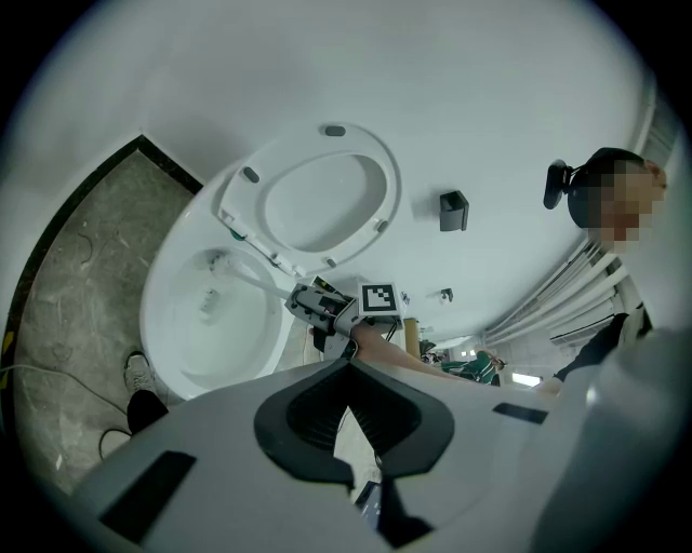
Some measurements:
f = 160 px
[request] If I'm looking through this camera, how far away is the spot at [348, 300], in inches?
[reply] 10.9 in
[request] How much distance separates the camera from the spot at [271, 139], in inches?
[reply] 9.4 in
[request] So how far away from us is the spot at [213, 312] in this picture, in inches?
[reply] 18.5 in
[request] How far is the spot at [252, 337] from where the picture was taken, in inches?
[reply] 17.8 in
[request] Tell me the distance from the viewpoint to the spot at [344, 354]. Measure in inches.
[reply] 9.3 in
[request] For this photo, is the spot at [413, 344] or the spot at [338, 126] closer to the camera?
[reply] The spot at [338, 126]
